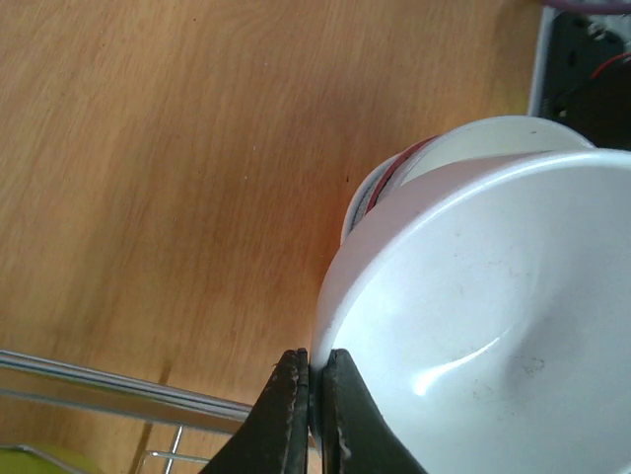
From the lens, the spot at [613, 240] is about 0.113 meters away.
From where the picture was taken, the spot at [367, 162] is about 0.260 meters away.
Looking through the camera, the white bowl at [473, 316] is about 0.136 meters away.
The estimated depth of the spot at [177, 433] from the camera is 0.209 meters.
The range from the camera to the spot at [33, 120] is 0.208 meters.
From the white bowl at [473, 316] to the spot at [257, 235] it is 0.136 meters.
